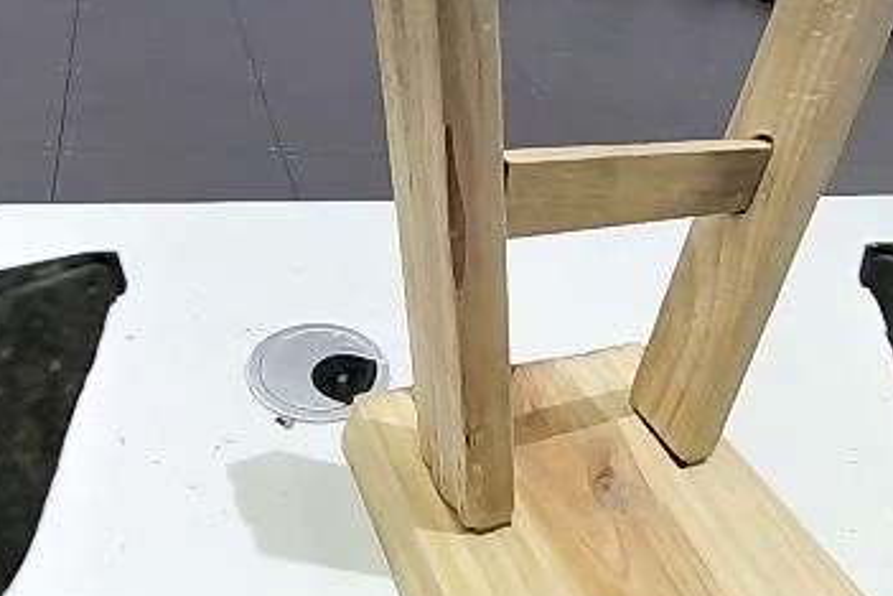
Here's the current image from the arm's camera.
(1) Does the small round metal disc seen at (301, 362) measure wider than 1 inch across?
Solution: yes
